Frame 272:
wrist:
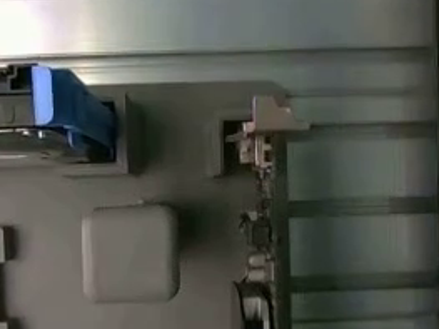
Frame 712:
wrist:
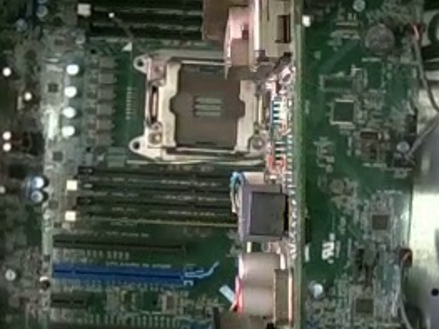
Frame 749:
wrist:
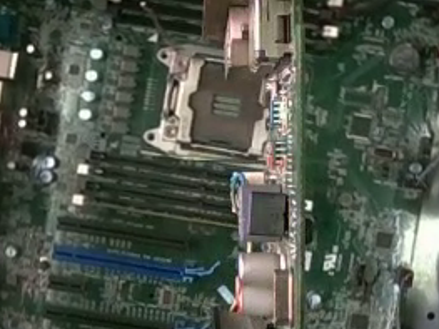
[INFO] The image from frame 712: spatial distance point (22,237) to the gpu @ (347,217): 22.4 centimeters
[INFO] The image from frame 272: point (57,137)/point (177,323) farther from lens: Point (177,323)
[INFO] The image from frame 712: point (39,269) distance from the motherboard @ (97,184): 7.2 centimeters
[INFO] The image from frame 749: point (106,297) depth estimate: 44.8 centimeters
